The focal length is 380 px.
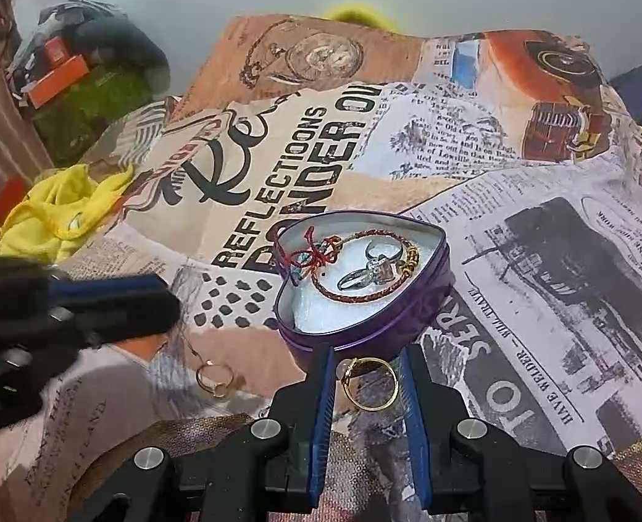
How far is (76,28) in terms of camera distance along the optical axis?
1.166 m

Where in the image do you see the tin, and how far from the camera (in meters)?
(362,288), 0.200 meters

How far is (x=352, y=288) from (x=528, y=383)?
0.334 ft

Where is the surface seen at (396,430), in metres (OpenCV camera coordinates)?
(0.033, 0.077, 0.159)

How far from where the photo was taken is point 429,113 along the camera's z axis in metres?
0.354

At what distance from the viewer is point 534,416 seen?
0.451 ft

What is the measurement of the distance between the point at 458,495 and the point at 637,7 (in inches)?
64.83

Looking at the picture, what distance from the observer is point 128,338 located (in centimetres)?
12.6

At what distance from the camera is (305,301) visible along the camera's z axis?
0.198 meters

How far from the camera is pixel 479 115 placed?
0.355 m

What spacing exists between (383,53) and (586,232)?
53.9 centimetres

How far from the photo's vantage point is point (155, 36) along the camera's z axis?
143.2cm

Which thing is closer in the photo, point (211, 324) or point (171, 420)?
point (171, 420)

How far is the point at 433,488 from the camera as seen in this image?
64 mm

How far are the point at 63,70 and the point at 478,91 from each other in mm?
1527

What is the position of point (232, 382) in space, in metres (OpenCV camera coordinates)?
(-0.050, 0.066, 0.200)

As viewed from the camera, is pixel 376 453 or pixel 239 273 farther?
pixel 239 273

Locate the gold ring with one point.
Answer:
[371,383]

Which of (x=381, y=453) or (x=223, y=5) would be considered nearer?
(x=381, y=453)
